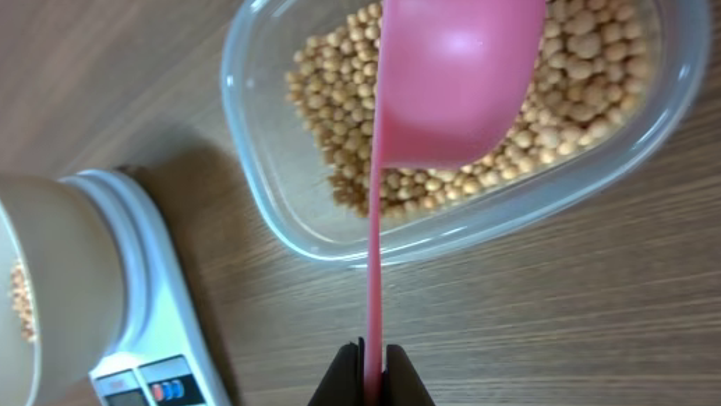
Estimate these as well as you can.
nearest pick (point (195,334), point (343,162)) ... point (343,162)
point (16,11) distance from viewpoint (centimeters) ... 44.1
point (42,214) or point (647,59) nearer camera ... point (647,59)
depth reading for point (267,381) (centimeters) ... 30.9
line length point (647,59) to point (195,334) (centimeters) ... 31.0
